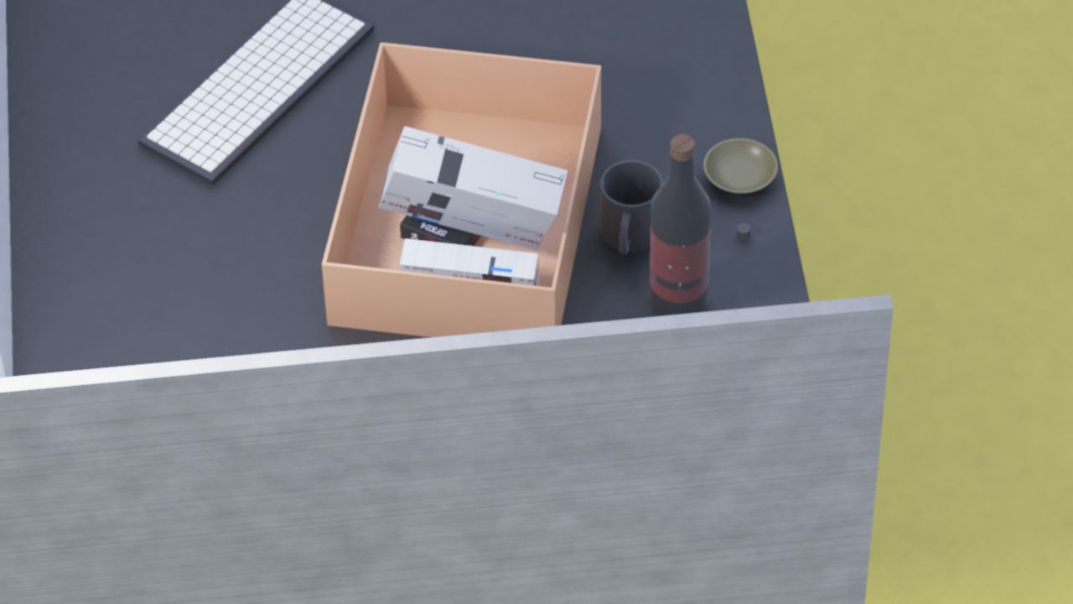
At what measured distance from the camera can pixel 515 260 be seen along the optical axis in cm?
454.7

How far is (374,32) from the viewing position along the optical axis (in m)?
4.967

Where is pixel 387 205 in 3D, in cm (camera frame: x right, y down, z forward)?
(-19.2, -12.4, 460.1)

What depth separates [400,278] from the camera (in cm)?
452.6

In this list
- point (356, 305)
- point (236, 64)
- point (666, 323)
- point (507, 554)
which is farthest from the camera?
point (236, 64)

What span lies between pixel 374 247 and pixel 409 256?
0.157 m

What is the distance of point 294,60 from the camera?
4914 millimetres

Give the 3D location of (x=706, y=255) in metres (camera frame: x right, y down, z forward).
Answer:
(0.217, -0.059, 4.543)

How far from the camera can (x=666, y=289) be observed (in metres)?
4.572

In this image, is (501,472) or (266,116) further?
(266,116)

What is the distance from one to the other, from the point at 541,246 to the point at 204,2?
664mm

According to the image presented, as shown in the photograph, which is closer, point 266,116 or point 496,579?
point 496,579

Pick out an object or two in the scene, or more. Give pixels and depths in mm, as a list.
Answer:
- bottle (680, 237): 4489 mm
- cap (743, 231): 4695 mm

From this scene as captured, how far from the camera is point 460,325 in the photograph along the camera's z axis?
15.023 ft

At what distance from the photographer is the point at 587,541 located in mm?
4301

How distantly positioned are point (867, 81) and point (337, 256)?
5.237 ft

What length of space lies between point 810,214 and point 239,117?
125.6 cm

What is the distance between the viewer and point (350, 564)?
14.054 feet
